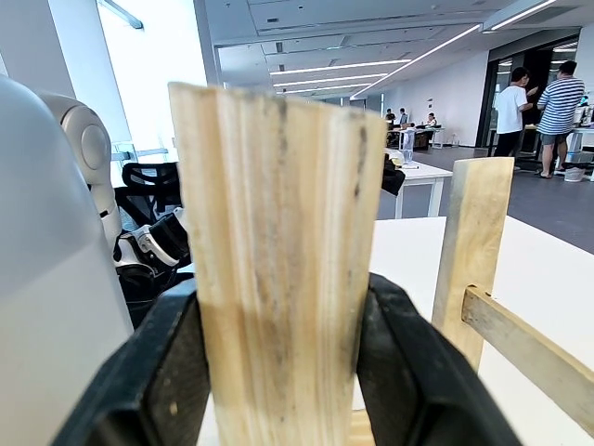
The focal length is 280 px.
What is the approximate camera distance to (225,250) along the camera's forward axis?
0.222 ft

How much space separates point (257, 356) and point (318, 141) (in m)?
0.06

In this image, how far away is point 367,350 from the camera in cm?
7.4

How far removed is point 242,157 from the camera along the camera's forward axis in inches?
2.43

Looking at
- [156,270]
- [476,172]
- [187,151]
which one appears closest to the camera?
[187,151]

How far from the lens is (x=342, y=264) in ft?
0.23

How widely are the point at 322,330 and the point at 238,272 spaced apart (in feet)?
0.09

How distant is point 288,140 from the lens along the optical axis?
0.06 metres

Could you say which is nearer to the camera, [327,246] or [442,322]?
[327,246]

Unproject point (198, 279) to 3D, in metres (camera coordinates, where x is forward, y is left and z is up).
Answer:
(0.072, 0.024, -0.008)

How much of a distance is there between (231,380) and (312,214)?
5.1cm

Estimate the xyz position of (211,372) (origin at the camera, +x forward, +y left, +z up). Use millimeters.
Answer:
(78, 22, -34)

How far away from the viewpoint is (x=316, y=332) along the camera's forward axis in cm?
7.3

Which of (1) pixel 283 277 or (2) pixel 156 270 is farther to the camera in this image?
(2) pixel 156 270

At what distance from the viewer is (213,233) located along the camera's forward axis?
6.7 centimetres

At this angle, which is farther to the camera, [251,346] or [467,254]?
[467,254]

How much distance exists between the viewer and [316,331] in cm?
7.3

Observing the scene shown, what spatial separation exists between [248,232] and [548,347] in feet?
0.59

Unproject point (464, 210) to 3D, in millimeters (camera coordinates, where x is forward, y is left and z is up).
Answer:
(193, -118, 26)

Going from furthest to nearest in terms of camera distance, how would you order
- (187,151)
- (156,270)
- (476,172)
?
(156,270) → (476,172) → (187,151)

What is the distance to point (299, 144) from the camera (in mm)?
61
